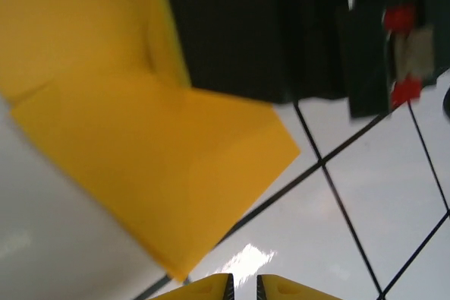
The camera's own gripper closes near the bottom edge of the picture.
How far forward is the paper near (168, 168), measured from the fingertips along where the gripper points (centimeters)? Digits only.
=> 5.1
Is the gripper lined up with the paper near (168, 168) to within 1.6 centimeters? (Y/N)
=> N.
